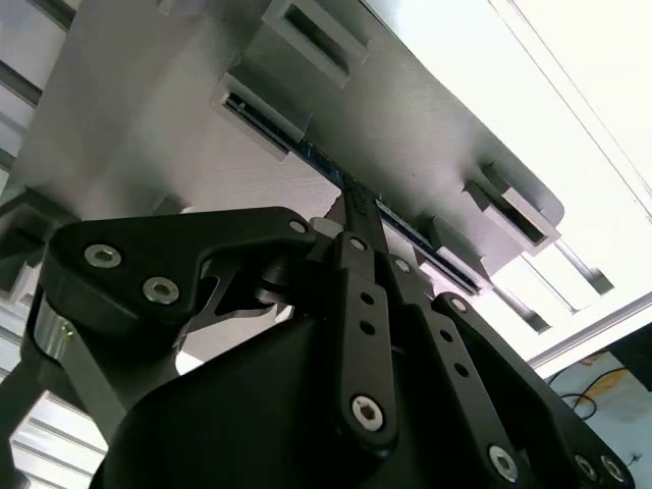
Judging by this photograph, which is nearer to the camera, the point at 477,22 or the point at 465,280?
the point at 477,22

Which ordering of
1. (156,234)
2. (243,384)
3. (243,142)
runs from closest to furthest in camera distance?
(243,384), (156,234), (243,142)

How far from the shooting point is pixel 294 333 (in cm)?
8.5

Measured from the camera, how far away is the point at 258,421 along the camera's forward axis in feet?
0.208

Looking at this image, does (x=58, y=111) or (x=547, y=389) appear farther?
(x=58, y=111)

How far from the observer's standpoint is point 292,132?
0.150 metres

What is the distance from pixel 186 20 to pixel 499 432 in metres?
0.167

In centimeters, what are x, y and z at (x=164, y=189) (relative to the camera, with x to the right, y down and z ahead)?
(-7.6, -2.4, 19.1)

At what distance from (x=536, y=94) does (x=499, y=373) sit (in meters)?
0.123

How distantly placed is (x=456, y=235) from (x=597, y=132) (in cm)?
7.4

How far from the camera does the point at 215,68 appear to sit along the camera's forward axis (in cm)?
16.2

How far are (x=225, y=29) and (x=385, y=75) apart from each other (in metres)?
0.065

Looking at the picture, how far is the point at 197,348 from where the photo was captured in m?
0.249

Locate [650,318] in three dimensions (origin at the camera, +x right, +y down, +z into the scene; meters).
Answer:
(0.187, 0.044, 0.229)

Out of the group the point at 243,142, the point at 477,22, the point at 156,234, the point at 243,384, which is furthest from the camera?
the point at 243,142

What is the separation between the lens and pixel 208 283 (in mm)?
100

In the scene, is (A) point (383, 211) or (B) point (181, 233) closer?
(B) point (181, 233)

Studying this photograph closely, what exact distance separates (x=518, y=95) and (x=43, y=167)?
8.51 inches

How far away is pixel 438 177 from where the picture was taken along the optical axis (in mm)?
183

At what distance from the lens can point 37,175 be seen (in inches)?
7.49

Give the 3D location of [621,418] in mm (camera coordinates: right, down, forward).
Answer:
(1058, 631, 1421)

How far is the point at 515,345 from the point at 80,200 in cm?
25.6

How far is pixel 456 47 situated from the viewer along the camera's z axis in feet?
0.522
